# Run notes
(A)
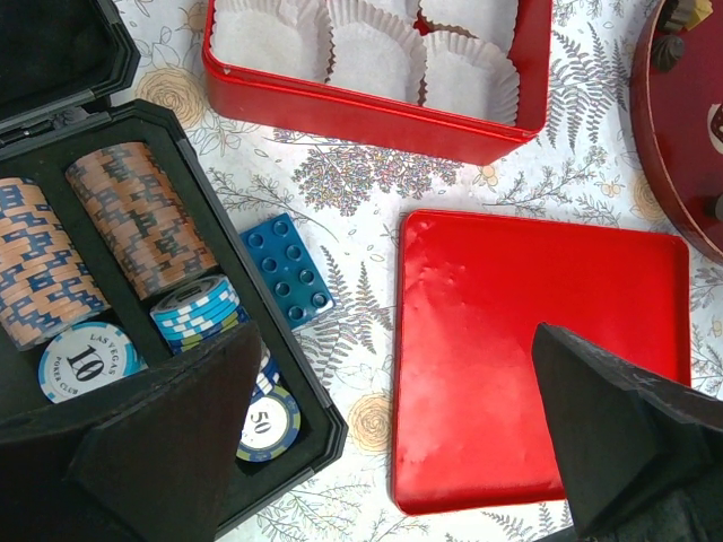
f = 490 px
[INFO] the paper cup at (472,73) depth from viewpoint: 34.4 cm
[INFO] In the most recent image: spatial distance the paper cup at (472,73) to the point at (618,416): 30.9 cm
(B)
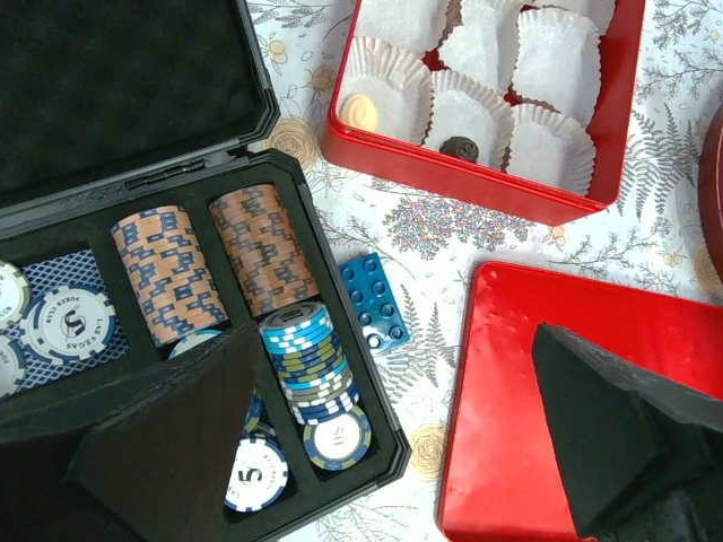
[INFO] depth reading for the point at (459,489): 33.9 cm
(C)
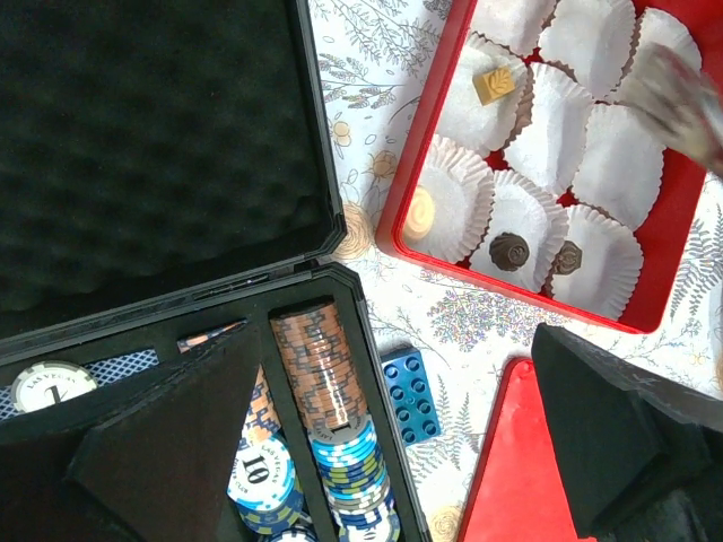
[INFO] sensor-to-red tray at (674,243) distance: 32.7 cm
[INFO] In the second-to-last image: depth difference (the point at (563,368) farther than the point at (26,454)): 6.0 cm
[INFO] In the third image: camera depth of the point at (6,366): 27.1 cm
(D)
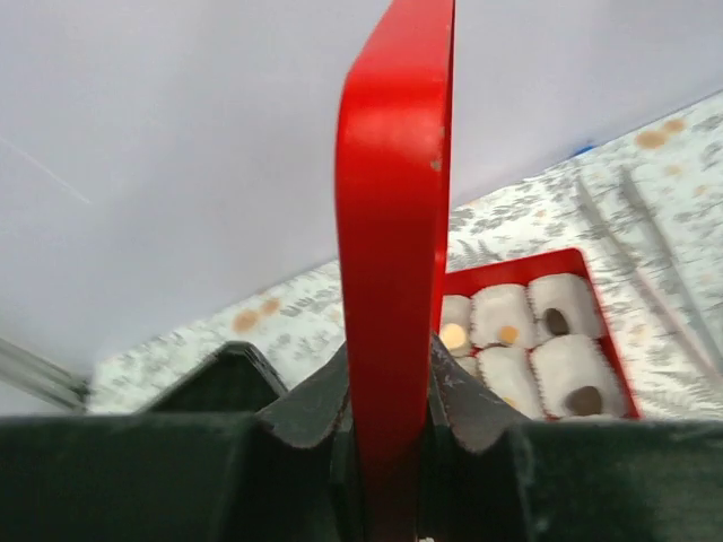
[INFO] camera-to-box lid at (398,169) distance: 5.5 cm
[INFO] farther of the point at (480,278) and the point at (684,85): the point at (684,85)
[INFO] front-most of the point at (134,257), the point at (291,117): the point at (291,117)
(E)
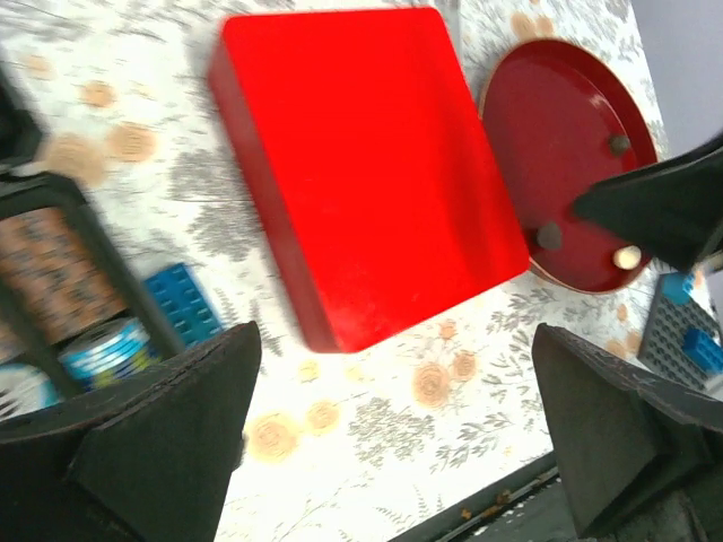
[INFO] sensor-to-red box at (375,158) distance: 36.9 cm
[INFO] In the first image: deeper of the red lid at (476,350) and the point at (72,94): the red lid at (476,350)
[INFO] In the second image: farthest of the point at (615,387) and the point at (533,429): the point at (533,429)
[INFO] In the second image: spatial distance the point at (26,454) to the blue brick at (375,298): 26.9 cm
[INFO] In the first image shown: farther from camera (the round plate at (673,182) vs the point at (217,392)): the round plate at (673,182)
